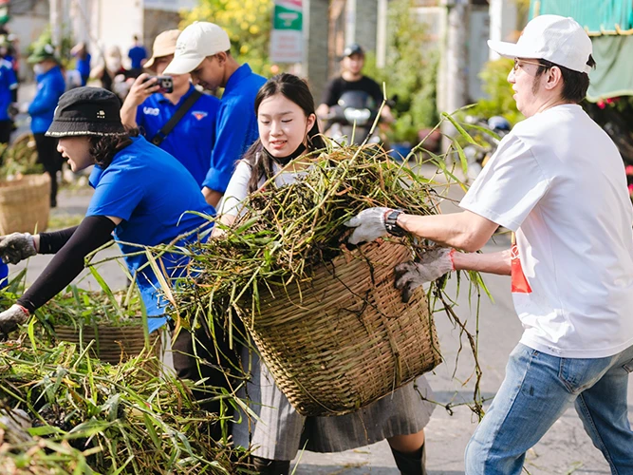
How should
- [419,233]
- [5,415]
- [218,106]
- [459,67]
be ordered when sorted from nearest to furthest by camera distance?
[5,415]
[419,233]
[218,106]
[459,67]

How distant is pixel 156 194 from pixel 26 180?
18.8 ft

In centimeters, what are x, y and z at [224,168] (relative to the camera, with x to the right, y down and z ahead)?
(-47, -35, 468)

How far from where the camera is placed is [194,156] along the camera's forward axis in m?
5.15

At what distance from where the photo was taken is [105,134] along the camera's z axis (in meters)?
3.62

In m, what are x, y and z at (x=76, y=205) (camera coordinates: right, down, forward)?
(-3.04, -0.40, 11.57)

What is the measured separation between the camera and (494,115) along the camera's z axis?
11753 mm

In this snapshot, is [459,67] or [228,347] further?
[459,67]

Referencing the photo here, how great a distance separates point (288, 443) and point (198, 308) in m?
0.73

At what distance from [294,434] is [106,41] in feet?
113

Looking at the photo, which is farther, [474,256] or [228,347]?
[228,347]

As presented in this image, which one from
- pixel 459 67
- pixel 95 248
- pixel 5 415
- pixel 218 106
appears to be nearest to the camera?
pixel 5 415

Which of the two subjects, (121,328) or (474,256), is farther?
(121,328)

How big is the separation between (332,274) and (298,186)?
1.08ft

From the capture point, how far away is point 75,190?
12.8 meters

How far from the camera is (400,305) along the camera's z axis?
3028mm

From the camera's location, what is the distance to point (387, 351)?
9.89 ft

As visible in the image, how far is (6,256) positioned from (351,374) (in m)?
1.62

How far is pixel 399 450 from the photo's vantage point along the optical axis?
364cm

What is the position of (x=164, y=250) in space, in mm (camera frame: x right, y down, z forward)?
(-523, 44, 3154)

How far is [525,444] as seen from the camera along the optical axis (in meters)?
2.83

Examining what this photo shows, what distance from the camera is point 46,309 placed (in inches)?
151

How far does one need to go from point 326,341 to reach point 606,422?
97 centimetres
